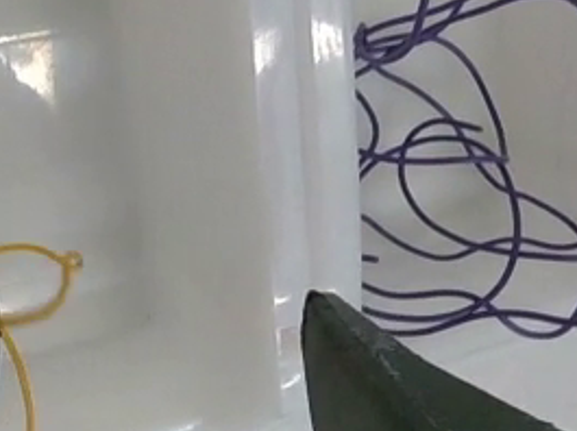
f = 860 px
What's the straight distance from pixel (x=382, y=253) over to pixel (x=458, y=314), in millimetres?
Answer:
44 millimetres.
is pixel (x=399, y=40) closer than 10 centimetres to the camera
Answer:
No.
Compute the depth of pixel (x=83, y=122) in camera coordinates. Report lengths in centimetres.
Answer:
21.5 centimetres.
